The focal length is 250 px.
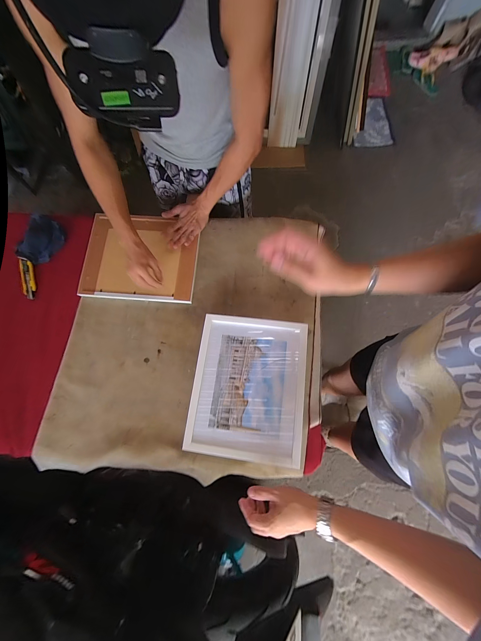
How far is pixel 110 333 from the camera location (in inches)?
26.90

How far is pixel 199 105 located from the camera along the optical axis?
0.479 metres

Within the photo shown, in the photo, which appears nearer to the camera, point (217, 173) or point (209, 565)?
point (217, 173)

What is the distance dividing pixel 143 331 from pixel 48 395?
30.7cm

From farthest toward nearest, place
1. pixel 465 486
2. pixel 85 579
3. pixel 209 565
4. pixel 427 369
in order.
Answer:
pixel 209 565, pixel 85 579, pixel 427 369, pixel 465 486

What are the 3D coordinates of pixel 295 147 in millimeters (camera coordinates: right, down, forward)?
(390, -1216, 1751)

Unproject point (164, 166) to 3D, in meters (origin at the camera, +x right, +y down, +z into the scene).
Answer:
(-0.222, -0.452, 0.731)

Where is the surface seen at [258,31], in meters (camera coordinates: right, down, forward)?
(0.028, -0.445, 0.383)

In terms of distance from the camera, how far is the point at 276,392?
0.607 m

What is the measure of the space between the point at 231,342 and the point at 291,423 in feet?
0.792

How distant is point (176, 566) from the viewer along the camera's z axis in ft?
2.741

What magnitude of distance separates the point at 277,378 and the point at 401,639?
1.391 metres

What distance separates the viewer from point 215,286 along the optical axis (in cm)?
71.7

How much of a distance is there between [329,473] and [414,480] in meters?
1.027

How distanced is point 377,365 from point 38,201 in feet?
7.000

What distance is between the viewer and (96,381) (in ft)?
2.137

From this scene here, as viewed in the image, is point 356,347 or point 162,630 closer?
point 162,630

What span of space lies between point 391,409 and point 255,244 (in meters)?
0.535

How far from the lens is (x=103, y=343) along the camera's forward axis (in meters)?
0.674

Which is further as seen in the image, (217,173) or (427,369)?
(217,173)

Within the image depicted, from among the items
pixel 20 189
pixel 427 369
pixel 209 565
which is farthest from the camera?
pixel 20 189

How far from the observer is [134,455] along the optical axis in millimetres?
602

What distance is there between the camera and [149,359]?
2.202ft
